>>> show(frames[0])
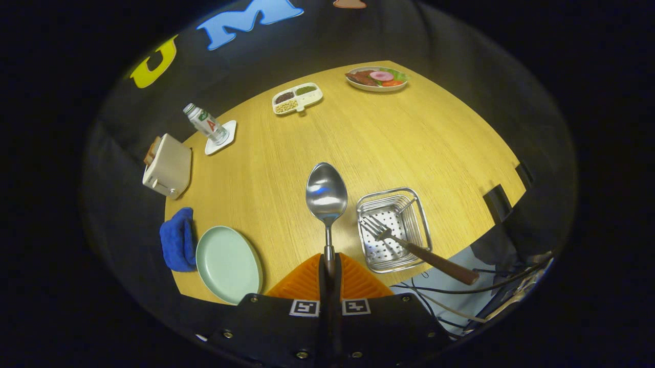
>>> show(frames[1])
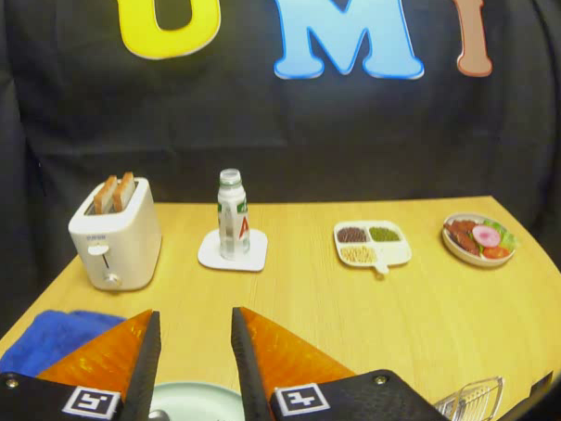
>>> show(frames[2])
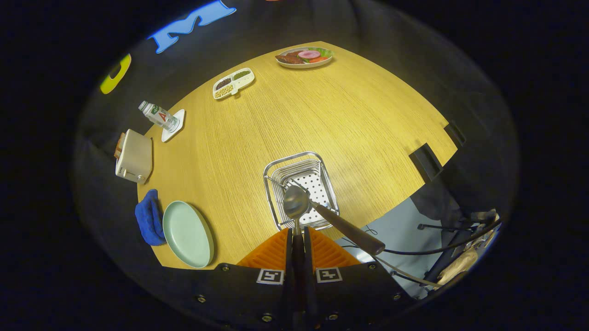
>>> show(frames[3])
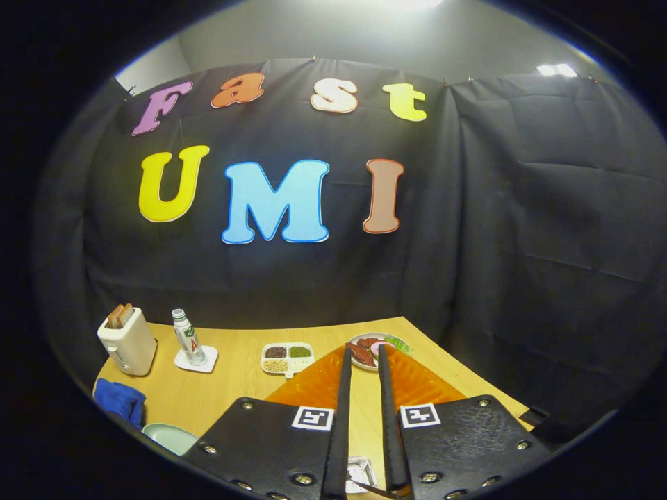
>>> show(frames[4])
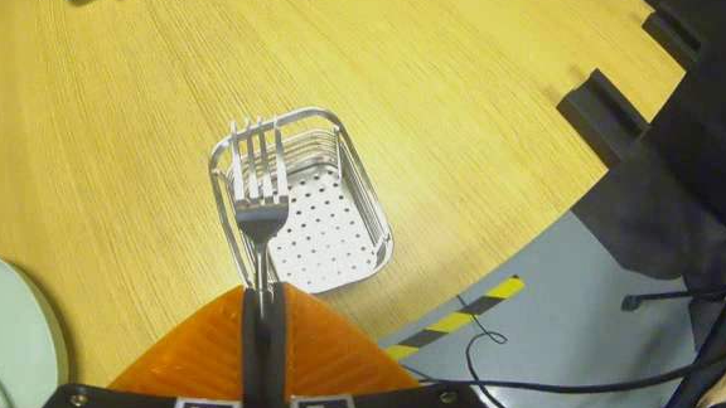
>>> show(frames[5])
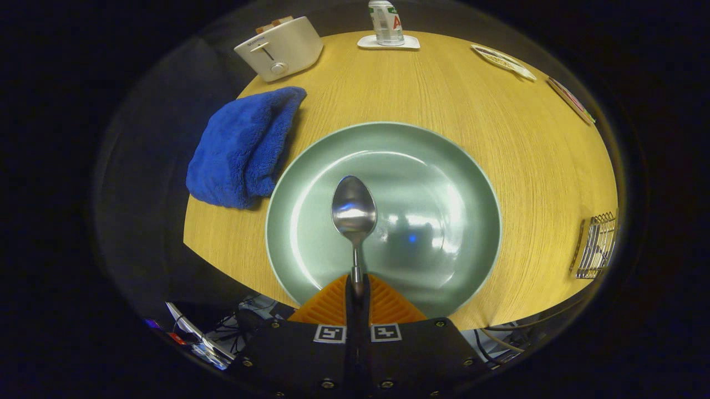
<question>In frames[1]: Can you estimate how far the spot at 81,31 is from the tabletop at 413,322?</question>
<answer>108.5 cm</answer>
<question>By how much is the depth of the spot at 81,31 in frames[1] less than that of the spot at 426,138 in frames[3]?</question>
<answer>24.0 cm</answer>
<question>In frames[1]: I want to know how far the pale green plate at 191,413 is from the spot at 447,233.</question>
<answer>66.1 cm</answer>
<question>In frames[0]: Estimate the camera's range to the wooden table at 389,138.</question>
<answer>33.2 cm</answer>
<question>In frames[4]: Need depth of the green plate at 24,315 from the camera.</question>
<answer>25.7 cm</answer>
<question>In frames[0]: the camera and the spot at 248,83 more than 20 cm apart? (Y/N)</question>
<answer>Y</answer>
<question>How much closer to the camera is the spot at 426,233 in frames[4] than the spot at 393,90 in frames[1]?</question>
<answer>40.5 cm</answer>
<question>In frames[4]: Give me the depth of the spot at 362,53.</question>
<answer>33.0 cm</answer>
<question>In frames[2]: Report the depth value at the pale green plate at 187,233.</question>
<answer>26.7 cm</answer>
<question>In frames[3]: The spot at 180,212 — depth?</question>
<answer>67.2 cm</answer>
